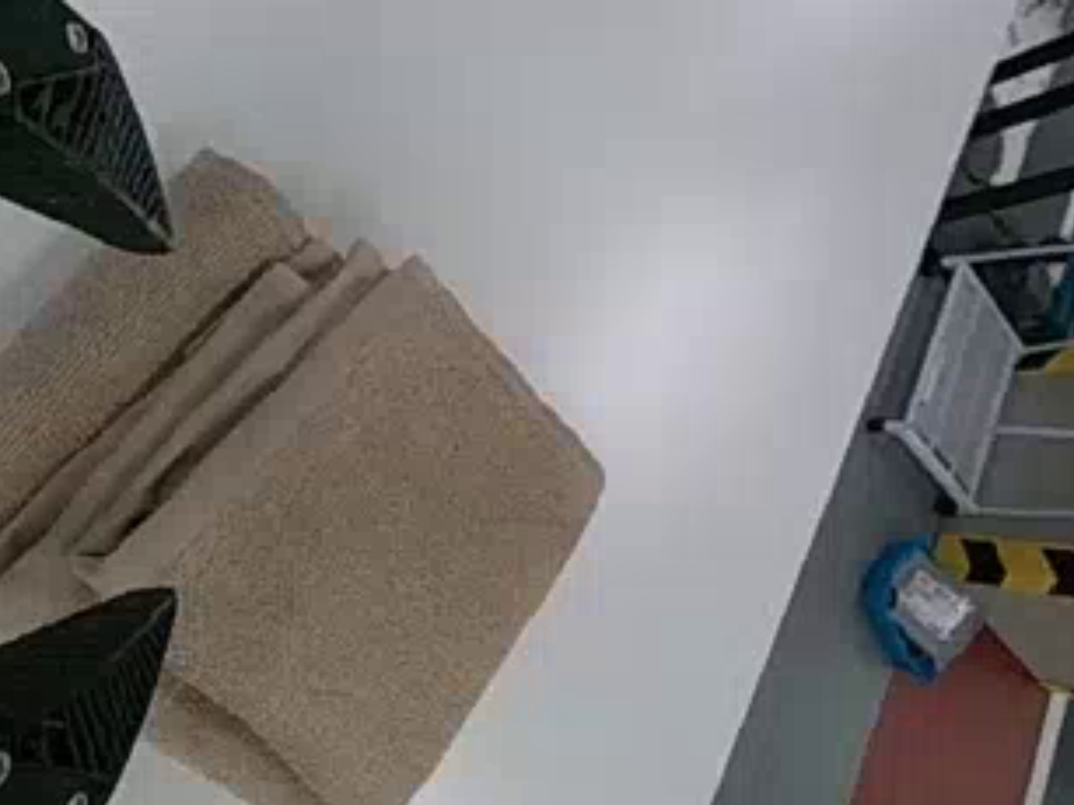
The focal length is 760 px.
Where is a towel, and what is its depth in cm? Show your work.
Position in the image: (323, 474)
Opposite edges: (21, 337), (511, 643)
Apparent span = sqrt((511 - 21)**2 + (643 - 337)**2) = 578 px
Real span ~ 20.3 cm
Distance from the camera = focal length * real span / apparent span = 760 * 20.3 / 578 = 26.7 cm
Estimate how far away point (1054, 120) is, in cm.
247.5
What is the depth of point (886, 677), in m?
1.918
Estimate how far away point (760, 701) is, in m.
1.678
